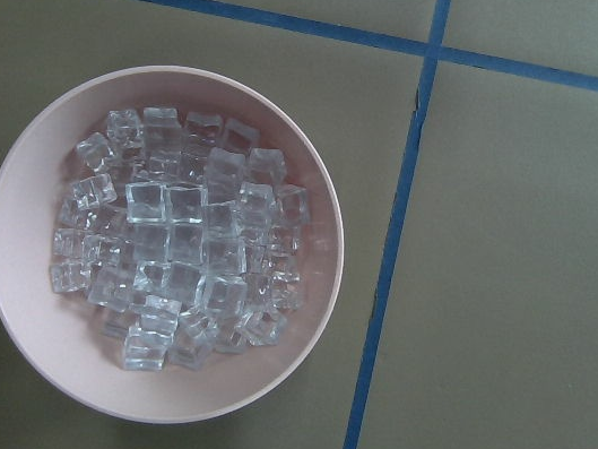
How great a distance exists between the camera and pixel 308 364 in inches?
15.65

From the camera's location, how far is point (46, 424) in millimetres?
400

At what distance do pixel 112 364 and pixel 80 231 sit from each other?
89 millimetres

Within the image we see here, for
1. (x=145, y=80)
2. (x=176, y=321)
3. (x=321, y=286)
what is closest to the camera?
(x=145, y=80)

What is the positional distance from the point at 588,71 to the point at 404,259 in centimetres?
19.3

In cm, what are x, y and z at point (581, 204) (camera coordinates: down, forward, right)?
(-1.5, 38.9, 21.0)

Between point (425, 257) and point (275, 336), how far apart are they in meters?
0.130

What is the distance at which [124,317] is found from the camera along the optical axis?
0.346 metres

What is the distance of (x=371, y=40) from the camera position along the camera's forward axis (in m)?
0.382

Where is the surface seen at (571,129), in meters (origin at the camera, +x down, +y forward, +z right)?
(-0.070, 0.385, 0.201)

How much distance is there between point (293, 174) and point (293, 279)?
0.228 ft

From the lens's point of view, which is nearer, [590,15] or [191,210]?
[191,210]

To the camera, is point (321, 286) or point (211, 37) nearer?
point (321, 286)

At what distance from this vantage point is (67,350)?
1.065 ft

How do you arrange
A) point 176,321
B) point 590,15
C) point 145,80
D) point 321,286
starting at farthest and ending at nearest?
point 590,15 → point 176,321 → point 321,286 → point 145,80

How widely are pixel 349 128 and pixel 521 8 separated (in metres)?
0.152

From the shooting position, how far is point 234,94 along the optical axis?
300 mm

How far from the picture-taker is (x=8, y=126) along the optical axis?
38.7cm

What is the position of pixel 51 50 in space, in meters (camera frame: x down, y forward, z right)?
(-0.128, 0.383, -0.183)

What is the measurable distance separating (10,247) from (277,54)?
0.220 metres

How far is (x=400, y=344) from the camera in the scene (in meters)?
0.396

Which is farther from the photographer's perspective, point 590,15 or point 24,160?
point 590,15

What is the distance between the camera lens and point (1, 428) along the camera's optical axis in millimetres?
401
